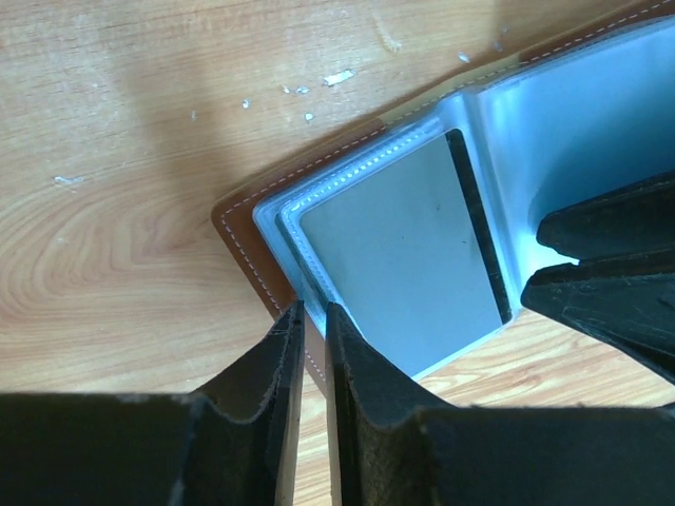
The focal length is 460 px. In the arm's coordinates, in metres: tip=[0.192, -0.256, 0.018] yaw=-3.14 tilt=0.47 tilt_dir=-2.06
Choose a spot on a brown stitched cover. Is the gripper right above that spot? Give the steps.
Brown stitched cover: at (230, 213)
Going straight down, the gripper lands at: (305, 291)
Gap right in the image ≈ -0.025 m
Gap up in the image ≈ 0.032 m
Image right, in the arm's axes = (cos(yaw), sin(yaw)) = (cos(-3.14), sin(-3.14)) = (-1.000, -0.002)
Image up, in the arm's axes = (-sin(yaw), cos(yaw)) = (0.002, -1.000)
Move = gap right × image right + gap up × image up = -0.025 × (-1.000, -0.002) + 0.032 × (0.002, -1.000) = (0.025, -0.032) m
New position = tip + move = (0.192, -0.256) + (0.025, -0.032) = (0.217, -0.288) m
Length of the move = √(0.025² + (-0.032)²) = 0.041 m
Lined up (within 0.02 m)? 0.041 ≥ 0.02, so no
